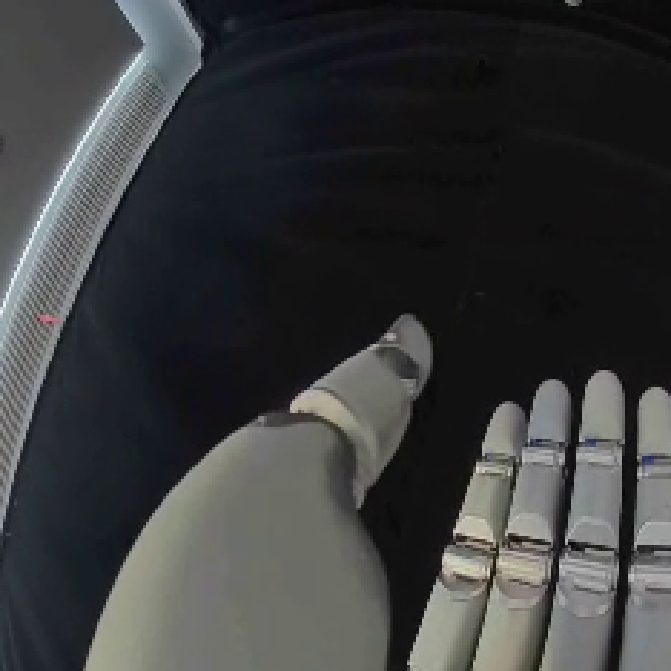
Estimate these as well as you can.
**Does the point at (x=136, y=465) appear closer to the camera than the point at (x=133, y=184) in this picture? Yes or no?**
Yes

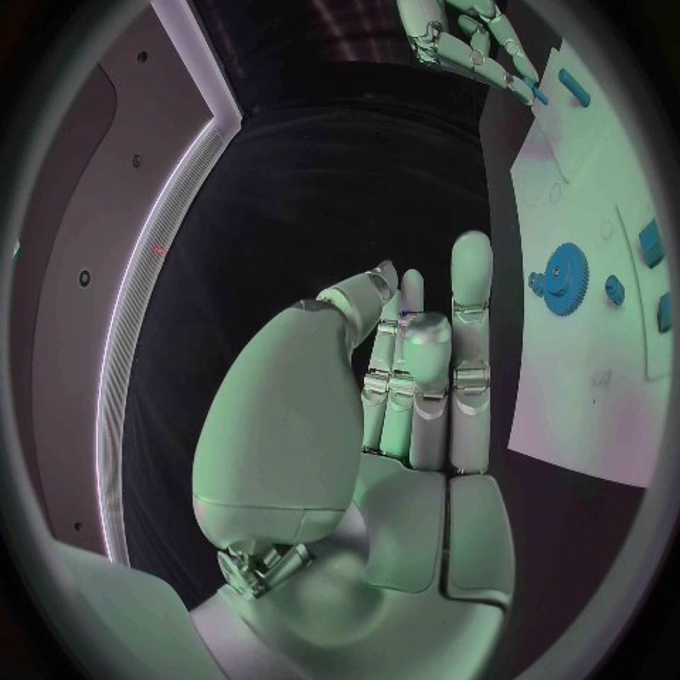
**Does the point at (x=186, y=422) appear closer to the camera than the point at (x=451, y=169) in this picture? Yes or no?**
No

